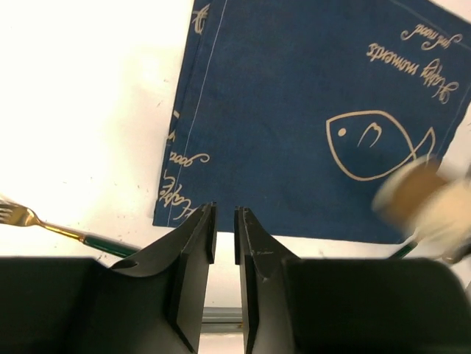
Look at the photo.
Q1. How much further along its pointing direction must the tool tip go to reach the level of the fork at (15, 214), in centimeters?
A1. 8.0 cm

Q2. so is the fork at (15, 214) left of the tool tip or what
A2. yes

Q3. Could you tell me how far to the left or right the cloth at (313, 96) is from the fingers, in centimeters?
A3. right by 10.4 cm

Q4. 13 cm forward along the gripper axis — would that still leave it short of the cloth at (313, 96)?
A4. yes

